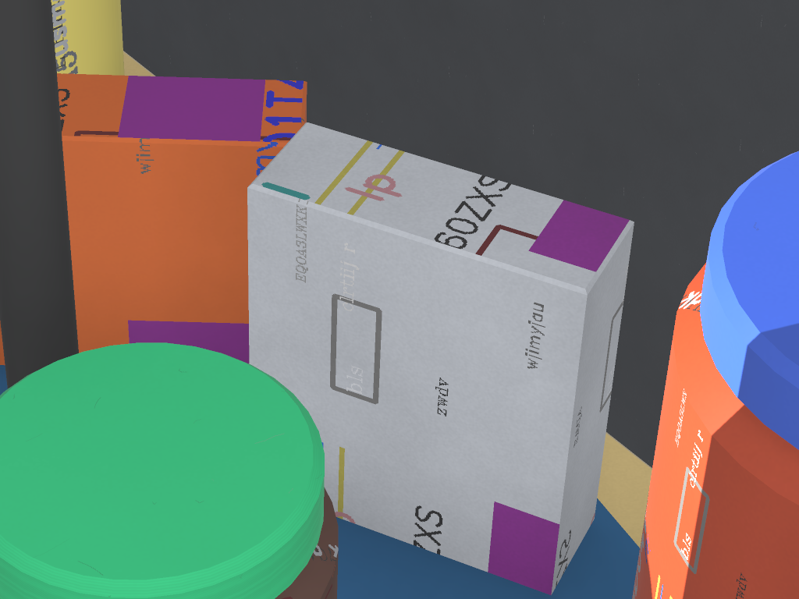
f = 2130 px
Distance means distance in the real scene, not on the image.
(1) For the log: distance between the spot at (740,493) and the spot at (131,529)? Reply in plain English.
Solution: 9.8 centimeters or so.
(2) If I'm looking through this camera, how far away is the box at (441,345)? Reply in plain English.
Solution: 44.4 centimeters, roughly.
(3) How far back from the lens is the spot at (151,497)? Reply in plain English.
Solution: It's roughly 35.2 centimeters from the lens.
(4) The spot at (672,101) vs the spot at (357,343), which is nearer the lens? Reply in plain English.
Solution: I'd say the spot at (357,343).
